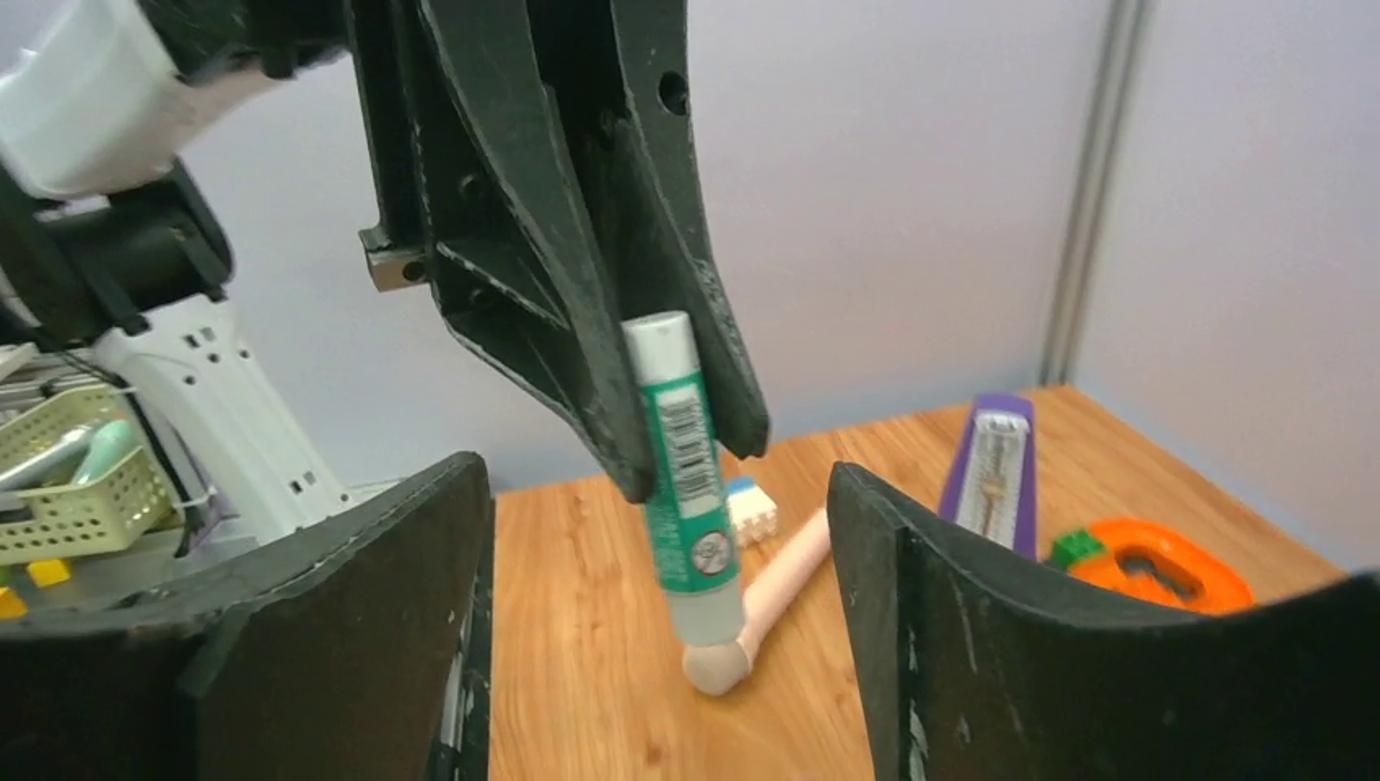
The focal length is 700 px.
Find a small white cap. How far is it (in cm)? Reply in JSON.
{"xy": [658, 334], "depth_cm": 14.3}
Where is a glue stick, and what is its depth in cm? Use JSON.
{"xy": [687, 505], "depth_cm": 14.9}
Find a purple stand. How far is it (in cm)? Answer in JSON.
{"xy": [993, 402], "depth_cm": 48.3}
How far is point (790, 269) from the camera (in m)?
0.768
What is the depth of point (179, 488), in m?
0.720
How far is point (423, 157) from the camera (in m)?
0.155
